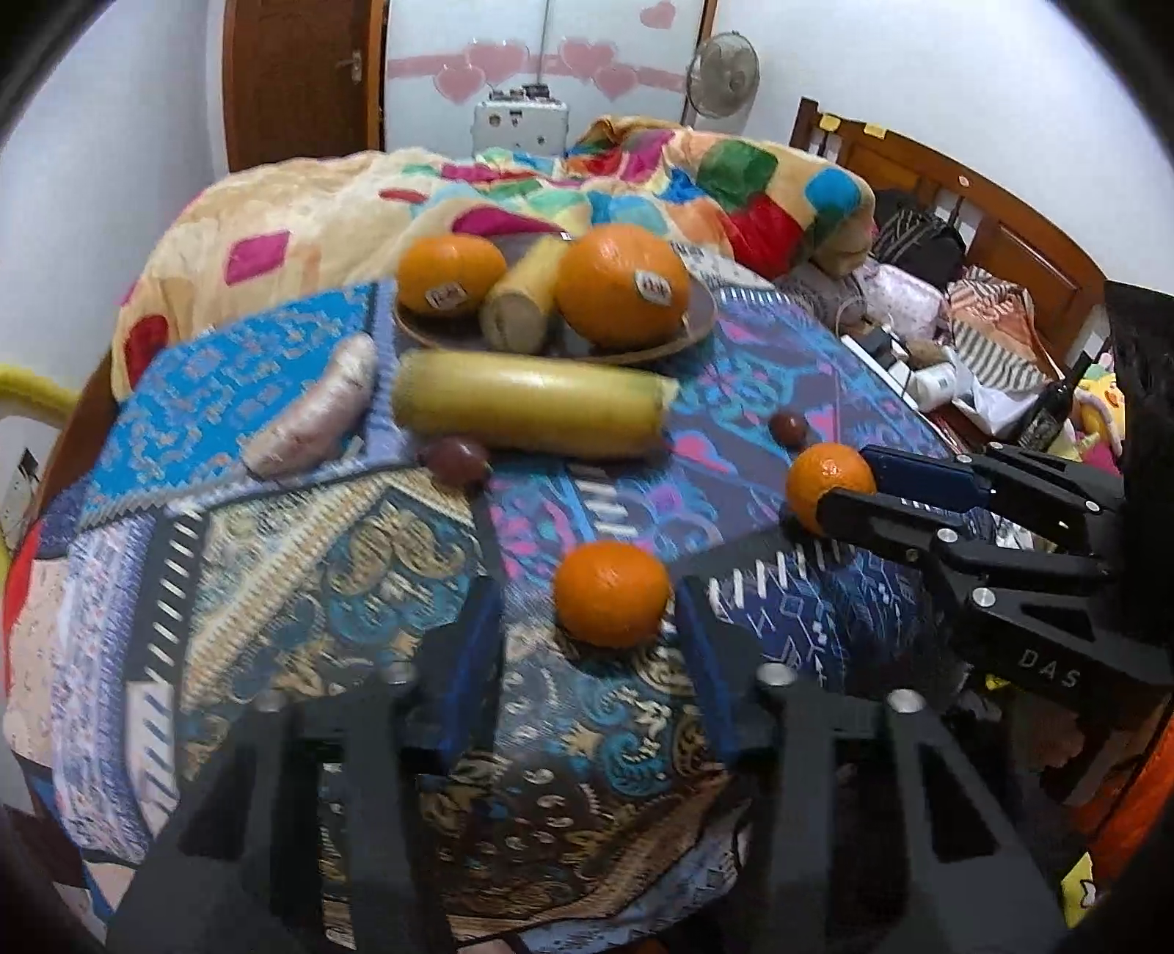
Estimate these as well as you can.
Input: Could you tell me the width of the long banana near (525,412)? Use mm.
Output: 37 millimeters
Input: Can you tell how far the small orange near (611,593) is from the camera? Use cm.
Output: 11.3 centimeters
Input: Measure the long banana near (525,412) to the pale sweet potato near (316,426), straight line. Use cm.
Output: 9.1 centimeters
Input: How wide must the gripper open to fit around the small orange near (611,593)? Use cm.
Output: 3.2 centimeters
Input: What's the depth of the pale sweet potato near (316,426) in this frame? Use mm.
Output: 164 millimeters
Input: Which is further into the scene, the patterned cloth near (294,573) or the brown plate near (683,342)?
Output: the brown plate
